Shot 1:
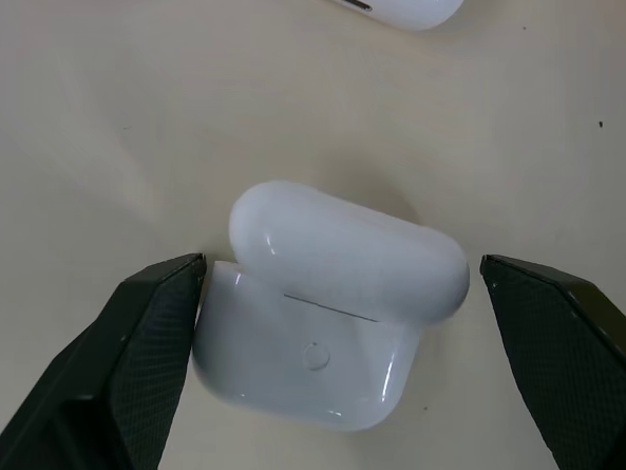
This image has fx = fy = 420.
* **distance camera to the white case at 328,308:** 0.090 m
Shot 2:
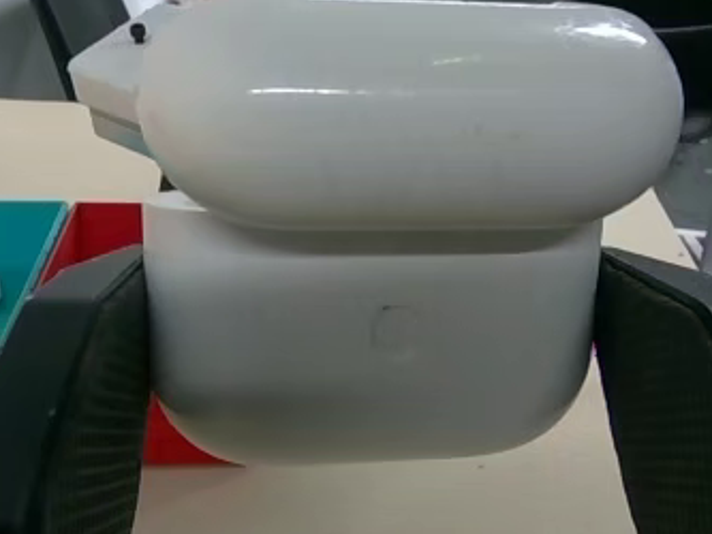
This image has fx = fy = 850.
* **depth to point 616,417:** 0.095 m
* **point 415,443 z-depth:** 0.093 m
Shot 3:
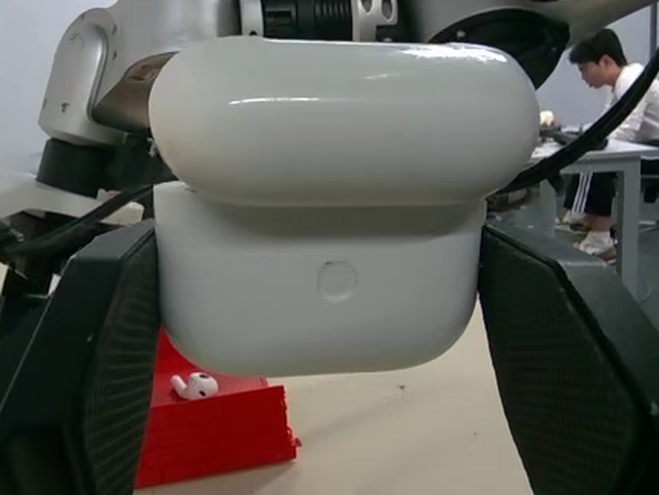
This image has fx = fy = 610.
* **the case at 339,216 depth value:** 0.088 m
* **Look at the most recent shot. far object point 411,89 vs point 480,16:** point 480,16
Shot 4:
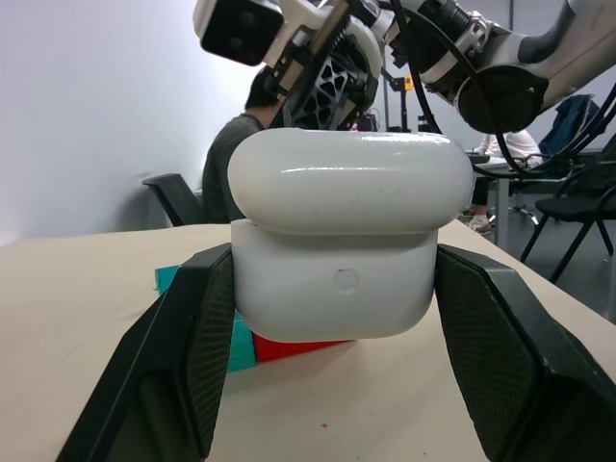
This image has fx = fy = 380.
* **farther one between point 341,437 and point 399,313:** point 341,437
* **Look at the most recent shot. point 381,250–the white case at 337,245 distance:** 0.010 m
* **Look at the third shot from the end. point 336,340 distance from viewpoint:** 0.087 m
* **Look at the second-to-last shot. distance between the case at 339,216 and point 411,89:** 0.021 m
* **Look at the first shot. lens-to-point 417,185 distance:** 0.117 m
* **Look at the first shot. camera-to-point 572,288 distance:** 0.072 m
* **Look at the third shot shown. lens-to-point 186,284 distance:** 0.090 m
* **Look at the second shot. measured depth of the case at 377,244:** 0.085 m
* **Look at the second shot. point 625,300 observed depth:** 0.093 m
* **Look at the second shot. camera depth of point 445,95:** 0.078 m
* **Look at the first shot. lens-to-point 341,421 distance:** 0.093 m
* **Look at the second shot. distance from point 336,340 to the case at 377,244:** 0.011 m
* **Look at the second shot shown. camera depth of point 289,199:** 0.078 m
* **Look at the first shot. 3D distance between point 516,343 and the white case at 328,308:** 0.039 m
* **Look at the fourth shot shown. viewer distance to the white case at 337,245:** 0.087 m
